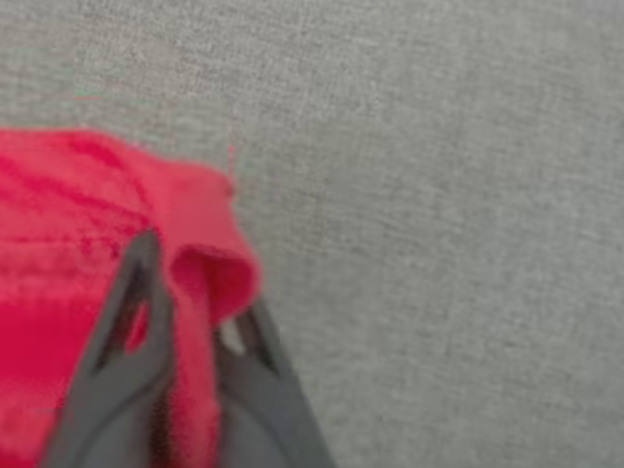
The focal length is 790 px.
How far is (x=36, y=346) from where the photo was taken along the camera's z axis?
178mm

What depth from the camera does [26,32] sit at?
19.6 cm

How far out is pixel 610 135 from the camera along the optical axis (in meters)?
0.228

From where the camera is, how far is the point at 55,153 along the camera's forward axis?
0.571 feet

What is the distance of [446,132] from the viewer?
217 millimetres

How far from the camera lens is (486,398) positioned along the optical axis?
208mm

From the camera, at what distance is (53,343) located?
17.8cm

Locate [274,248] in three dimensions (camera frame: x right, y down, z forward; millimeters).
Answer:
(-10, 4, 201)

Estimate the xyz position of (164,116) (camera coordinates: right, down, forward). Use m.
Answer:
(-0.038, -0.030, 0.200)

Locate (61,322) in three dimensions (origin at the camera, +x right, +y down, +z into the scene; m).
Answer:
(-0.059, 0.021, 0.179)

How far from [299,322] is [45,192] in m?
0.070

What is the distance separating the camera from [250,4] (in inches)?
8.36

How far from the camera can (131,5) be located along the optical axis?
204mm
